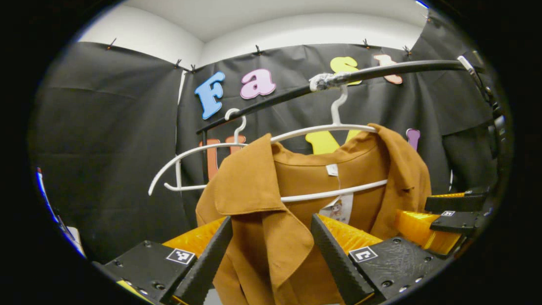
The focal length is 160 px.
- I'd like to know the distance between the spot at column 183, row 237 and the brown collared shirt at column 313, row 170. Measure in m. Tell me briefly.
- Roughly 0.156 metres.
- Give the depth of the black rail at column 390, row 70 relative to the camera. Measure in m. Answer in a sentence.
- Its depth is about 0.123 metres.
- How far does the brown collared shirt at column 313, row 170 lie from the point of view of this shot? Measure in m. Answer in a sentence.
- Its depth is about 0.183 metres.
